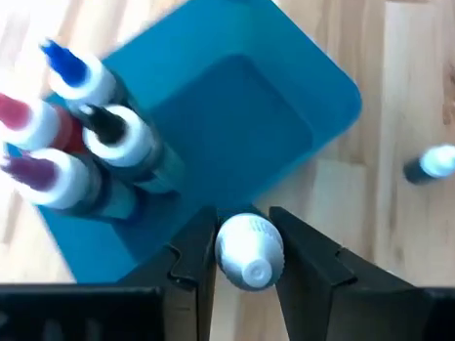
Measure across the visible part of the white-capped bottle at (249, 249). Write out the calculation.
Physical size ≈ 2.0 cm
Edge pixels: (249, 213), (249, 290)
Size in pixels = 290 - 213 = 77 px
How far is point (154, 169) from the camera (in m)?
0.176
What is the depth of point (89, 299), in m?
0.034
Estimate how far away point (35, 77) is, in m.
0.275
